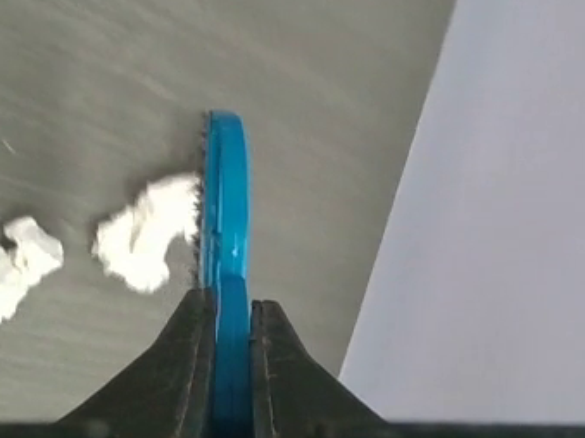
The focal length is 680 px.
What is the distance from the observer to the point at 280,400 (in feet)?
0.285

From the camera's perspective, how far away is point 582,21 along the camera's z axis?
49.0 cm

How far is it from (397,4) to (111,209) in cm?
25.6

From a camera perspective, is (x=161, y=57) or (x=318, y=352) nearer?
(x=161, y=57)

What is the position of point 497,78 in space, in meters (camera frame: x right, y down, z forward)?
(0.155, -0.106, 0.523)

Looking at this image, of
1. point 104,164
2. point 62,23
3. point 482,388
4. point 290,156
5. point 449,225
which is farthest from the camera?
point 449,225

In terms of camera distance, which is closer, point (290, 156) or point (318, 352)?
point (290, 156)

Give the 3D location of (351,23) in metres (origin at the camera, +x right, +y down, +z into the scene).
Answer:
(0.038, -0.129, 0.449)

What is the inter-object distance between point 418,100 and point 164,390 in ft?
1.463

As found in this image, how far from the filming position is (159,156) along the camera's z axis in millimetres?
364

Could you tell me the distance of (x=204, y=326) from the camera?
12.0cm

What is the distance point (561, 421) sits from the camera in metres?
0.419

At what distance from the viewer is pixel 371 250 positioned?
49.6 cm

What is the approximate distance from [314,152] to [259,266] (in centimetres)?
8.3

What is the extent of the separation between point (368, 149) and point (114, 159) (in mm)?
197

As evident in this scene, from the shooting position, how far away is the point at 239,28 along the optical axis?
0.389 m

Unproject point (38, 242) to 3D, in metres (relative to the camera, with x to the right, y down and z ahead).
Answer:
(-0.121, 0.011, 0.314)

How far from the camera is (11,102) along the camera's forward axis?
0.307m

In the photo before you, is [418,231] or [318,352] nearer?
[318,352]

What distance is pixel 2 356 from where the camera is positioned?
32.0 centimetres

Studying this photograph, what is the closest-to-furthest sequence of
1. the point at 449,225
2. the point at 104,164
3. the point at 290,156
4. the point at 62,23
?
the point at 62,23
the point at 104,164
the point at 290,156
the point at 449,225

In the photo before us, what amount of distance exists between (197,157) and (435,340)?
22.9 centimetres

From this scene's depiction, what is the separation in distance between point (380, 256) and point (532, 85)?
0.543 ft
